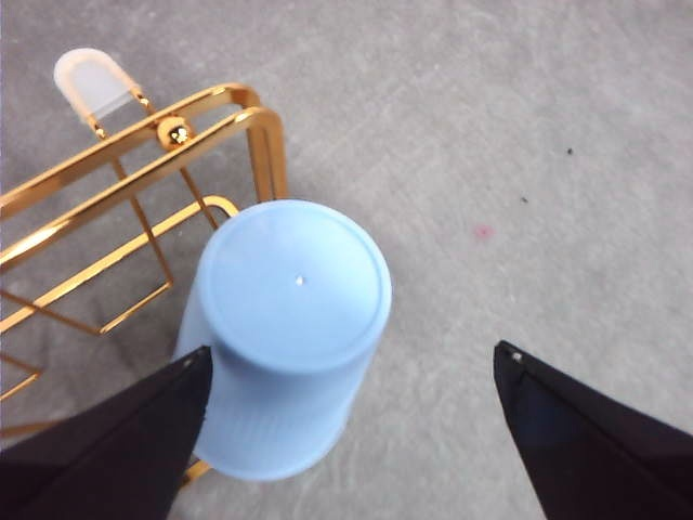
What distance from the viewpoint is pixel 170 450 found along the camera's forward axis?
10.6 centimetres

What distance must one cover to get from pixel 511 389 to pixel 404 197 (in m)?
0.21

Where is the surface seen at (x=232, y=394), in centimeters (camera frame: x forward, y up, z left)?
(14.9, -4.1, 3.7)

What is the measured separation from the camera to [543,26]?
0.37 meters

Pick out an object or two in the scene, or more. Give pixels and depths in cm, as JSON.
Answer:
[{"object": "cup rack", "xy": [142, 130], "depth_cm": 12.4}]

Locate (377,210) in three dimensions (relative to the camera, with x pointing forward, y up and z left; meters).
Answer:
(0.308, 0.032, -0.014)

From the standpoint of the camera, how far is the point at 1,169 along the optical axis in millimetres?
295

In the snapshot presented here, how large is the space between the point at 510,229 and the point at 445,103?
99mm

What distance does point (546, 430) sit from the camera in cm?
10.5

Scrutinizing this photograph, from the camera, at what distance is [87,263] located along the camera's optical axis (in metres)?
0.28

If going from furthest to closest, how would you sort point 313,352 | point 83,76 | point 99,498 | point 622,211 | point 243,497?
point 622,211, point 243,497, point 83,76, point 313,352, point 99,498

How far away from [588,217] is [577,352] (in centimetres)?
8.9

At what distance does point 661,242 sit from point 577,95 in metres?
0.12

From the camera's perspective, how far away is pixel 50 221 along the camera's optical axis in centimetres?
28.7

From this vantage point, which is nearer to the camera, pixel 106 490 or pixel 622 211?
pixel 106 490

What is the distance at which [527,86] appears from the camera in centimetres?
34.8

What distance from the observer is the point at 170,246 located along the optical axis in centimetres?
28.9

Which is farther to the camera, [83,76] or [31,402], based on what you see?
[31,402]
